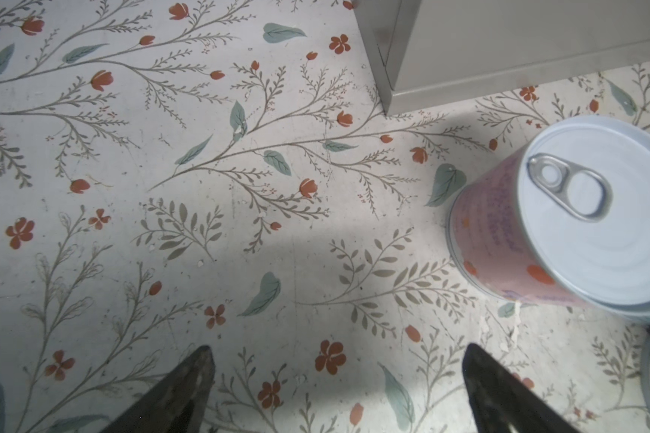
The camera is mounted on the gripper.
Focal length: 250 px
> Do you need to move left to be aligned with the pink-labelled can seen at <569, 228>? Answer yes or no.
no
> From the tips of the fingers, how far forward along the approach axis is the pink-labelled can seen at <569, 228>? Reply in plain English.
0.02 m.
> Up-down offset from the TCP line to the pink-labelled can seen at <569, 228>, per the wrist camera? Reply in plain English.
I'd say 0.04 m up.
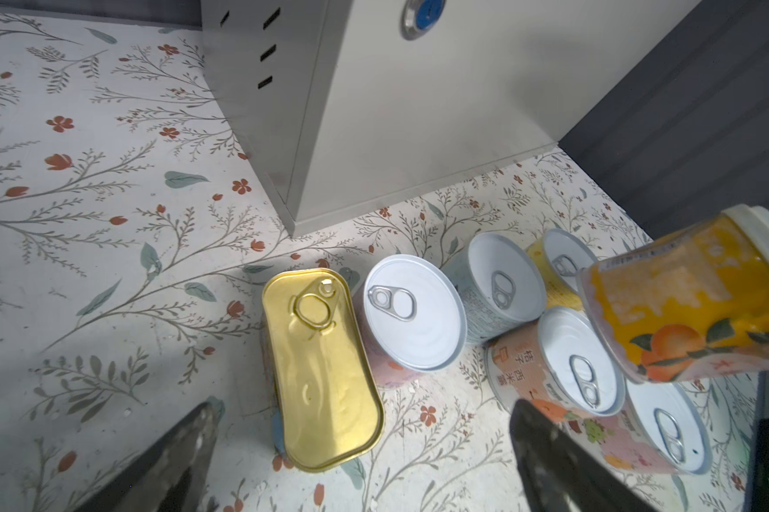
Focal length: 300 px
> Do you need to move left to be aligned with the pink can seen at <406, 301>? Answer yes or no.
no
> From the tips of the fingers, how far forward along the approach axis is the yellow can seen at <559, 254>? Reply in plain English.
0.19 m.
